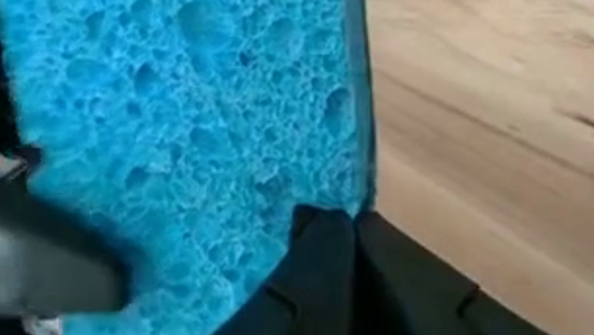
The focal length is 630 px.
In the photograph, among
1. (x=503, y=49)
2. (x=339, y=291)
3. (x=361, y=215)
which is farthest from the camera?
(x=503, y=49)

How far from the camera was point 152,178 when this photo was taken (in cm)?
10.9

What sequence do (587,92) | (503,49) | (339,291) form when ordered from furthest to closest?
(503,49)
(587,92)
(339,291)

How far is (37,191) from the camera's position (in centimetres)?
11.6

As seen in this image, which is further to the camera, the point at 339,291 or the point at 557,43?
the point at 557,43

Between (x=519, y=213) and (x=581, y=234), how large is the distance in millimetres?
26

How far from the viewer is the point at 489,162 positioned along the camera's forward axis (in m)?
0.256

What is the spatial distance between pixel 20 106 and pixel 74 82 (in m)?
0.012

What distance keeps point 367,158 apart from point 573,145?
0.153 metres

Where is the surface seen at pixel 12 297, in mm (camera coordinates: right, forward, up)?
(-51, 115, -23)

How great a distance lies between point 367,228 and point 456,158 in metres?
0.182

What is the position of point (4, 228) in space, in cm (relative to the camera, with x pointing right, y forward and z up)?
(-5.0, 10.8, -1.0)

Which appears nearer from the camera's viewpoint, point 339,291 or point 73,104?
point 339,291

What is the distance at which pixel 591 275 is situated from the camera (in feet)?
0.722

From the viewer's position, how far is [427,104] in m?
0.283

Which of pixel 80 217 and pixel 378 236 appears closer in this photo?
pixel 378 236

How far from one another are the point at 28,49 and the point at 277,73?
0.149 feet

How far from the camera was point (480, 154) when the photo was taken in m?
0.260

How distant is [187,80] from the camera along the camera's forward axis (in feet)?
0.336

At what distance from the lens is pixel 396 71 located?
0.300m

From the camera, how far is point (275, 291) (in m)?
0.075

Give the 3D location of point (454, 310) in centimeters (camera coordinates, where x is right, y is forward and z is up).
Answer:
(1.7, 7.1, -1.6)

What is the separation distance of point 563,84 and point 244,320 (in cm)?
19.7
